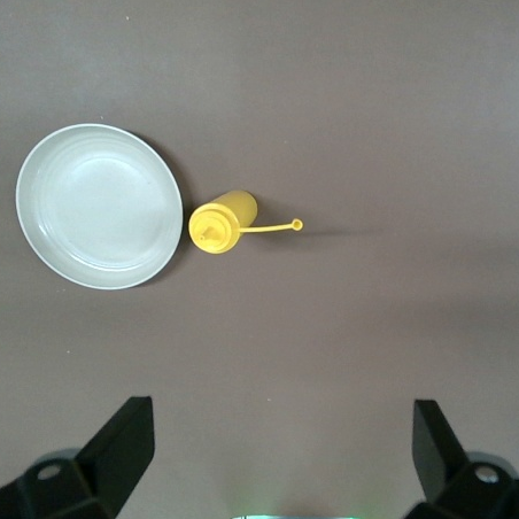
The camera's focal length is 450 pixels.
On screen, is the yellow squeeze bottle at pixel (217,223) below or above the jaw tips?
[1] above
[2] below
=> 1
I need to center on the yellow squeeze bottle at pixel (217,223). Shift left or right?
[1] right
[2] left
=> 2
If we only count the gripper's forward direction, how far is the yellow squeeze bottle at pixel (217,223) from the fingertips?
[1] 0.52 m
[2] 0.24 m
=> 2
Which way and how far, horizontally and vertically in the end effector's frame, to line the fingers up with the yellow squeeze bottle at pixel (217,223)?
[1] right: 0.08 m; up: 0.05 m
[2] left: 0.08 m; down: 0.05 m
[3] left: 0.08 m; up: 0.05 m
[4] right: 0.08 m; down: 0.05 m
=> 3
